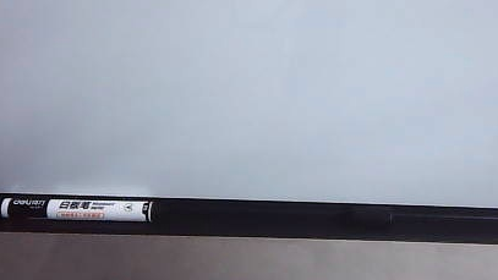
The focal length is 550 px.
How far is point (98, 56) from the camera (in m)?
0.382
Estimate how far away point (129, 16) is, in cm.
36.7
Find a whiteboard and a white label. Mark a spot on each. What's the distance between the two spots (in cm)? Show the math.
Whiteboard: at (373, 12), depth ~ 37.0 cm
White label: at (118, 210), depth ~ 43.0 cm
Difference in the image plane ~ 23.8 cm
Depth difference = 43.0 - 37.0 = 6.0 cm
Total distance = sqrt(difference in the image plane**2 + depth difference**2) = sqrt(23.8**2 + 6.0**2) = 24.5 cm
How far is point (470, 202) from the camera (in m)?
0.458
